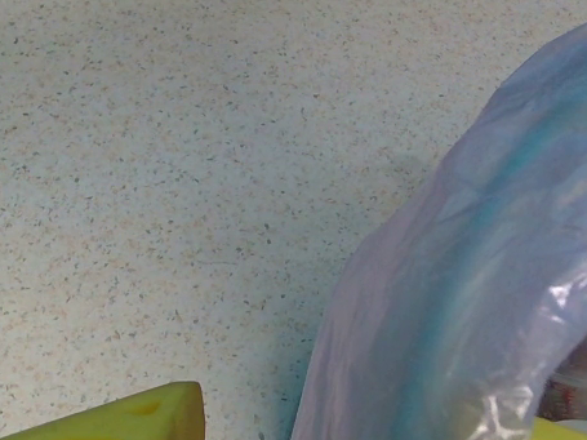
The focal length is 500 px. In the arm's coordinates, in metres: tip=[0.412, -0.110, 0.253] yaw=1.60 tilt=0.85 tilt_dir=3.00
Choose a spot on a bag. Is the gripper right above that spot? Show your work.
Bag: pixel (490, 305)
Where the gripper would land: (235, 414)
Gap right in the image: about 0.017 m
Gap up in the image: about 0.012 m
Image right, in the arm's axes = (cos(yaw), sin(yaw)) = (cos(1.60), sin(1.60)) = (-0.029, 1.000)
Image up, in the arm's axes = (-sin(yaw), cos(yaw)) = (-1.000, -0.029)
Move = gap right * image right + gap up * image up = 0.017 * (-0.029, 1.000) + 0.012 * (-1.000, -0.029) = (-0.012, 0.017) m
Target = tip + move = (0.412, -0.110) + (-0.012, 0.017) = (0.400, -0.093) m
Distance to move = sqrt((-0.012)^2 + 0.017^2) = 0.021 m
Lined up (within 0.02 m)? 0.021 >= 0.02, so no
